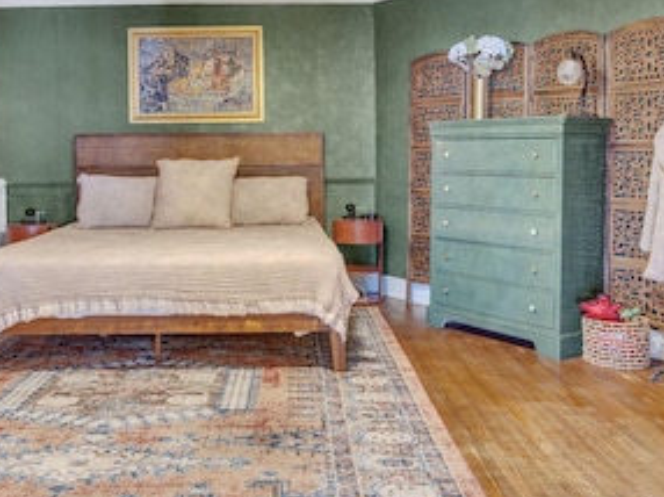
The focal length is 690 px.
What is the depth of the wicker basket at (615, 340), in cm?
384.6
